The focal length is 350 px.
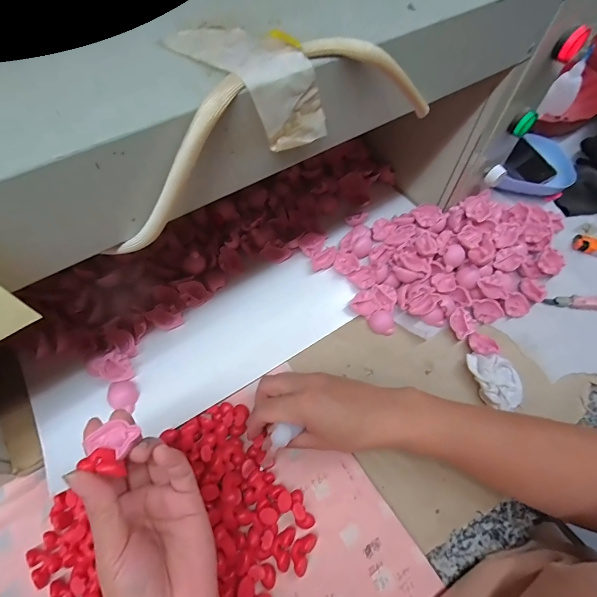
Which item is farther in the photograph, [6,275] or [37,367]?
[37,367]

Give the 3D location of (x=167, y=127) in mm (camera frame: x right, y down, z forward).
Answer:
(-66, -87, 177)

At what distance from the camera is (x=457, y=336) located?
402 mm

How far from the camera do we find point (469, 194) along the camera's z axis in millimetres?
485

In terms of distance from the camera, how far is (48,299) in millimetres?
383

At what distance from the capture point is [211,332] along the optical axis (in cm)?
40.6

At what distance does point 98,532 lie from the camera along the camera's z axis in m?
0.213

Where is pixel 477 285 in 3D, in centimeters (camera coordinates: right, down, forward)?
(21.4, -1.6, 41.5)

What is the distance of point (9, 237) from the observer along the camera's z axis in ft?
0.528

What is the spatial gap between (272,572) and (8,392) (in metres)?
0.312

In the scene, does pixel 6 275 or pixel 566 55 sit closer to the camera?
pixel 6 275

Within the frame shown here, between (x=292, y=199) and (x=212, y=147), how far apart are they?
29.7 centimetres

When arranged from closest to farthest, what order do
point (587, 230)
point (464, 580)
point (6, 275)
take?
point (6, 275)
point (464, 580)
point (587, 230)

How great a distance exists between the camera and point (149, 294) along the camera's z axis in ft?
1.279

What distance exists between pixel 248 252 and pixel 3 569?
0.370 metres

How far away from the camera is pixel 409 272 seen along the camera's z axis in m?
0.412

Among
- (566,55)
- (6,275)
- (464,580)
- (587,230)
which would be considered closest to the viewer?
(6,275)

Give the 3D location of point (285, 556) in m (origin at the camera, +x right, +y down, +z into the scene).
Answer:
(-0.011, 0.220, 0.297)

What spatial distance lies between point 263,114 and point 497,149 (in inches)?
14.89

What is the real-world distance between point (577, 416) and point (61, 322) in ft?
1.835

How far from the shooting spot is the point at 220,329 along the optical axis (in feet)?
1.347

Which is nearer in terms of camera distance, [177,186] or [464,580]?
[177,186]

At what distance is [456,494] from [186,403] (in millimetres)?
282
